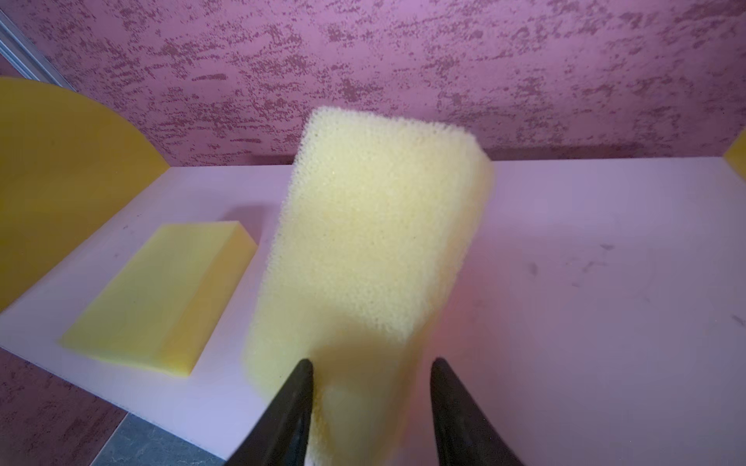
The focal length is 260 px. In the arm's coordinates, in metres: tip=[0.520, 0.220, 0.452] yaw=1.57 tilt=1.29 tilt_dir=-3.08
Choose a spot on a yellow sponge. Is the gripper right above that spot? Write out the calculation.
Yellow sponge: at (375, 242)
Spot straight below the gripper: (365, 376)
Error right in the image ≈ 0.013 m
Error up in the image ≈ 0.025 m
Image right, in the arm's axes = (cos(yaw), sin(yaw)) = (cos(1.57), sin(1.57)) = (0.001, 1.000)
Image up, in the arm's axes = (-sin(yaw), cos(yaw)) = (-1.000, 0.001)
Move = error right × image right + error up × image up = 0.013 × (0.001, 1.000) + 0.025 × (-1.000, 0.001) = (-0.025, 0.013) m
Goal = tip + move = (0.520, 0.220) + (-0.025, 0.013) = (0.495, 0.233) m
Distance to move = √((-0.025)² + 0.013²) = 0.028 m
Lined up (within 0.02 m)? 0.028 ≥ 0.02, so no
